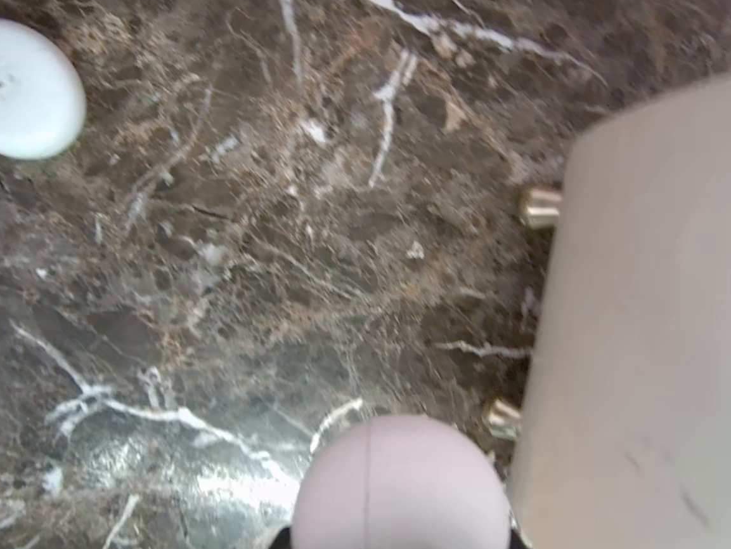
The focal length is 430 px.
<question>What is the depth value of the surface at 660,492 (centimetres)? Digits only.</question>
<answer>12.2</answer>
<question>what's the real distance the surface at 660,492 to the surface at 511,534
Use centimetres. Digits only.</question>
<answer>7.5</answer>
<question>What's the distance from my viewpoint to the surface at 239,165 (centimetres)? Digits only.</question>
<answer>22.8</answer>
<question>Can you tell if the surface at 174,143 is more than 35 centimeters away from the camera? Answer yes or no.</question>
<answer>No</answer>
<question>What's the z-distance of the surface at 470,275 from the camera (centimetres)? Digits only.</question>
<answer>26.1</answer>
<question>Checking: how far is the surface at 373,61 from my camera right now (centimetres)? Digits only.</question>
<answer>23.6</answer>
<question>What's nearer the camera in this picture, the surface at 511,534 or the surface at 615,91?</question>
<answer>surface at 511,534</answer>
